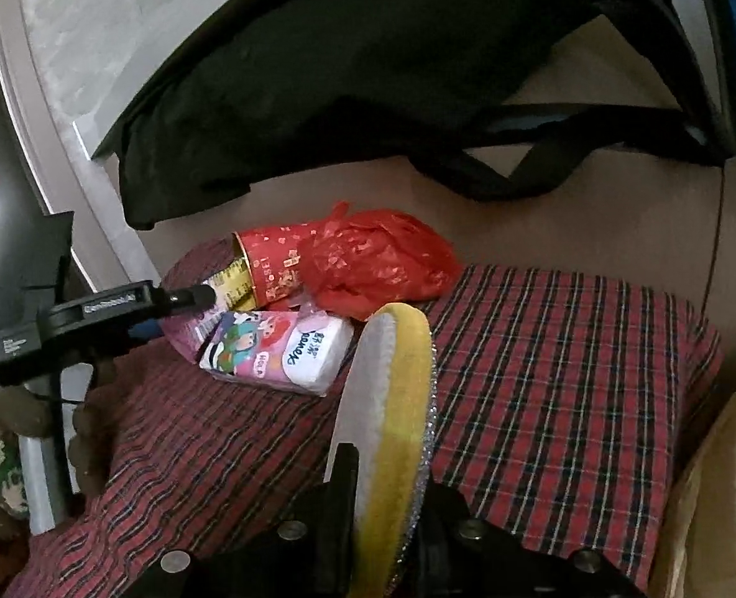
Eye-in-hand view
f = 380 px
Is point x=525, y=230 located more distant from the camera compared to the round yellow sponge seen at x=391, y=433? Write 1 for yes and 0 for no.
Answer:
1
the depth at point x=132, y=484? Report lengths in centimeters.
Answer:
Approximately 19.5 centimeters.
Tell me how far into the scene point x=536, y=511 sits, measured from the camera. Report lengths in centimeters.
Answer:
Approximately 12.4 centimeters.
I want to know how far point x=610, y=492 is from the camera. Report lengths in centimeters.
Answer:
Approximately 11.8 centimeters.
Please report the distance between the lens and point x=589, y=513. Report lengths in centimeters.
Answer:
Approximately 11.5 centimeters.
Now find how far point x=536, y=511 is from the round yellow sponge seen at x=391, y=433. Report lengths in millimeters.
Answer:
Approximately 97 millimeters.
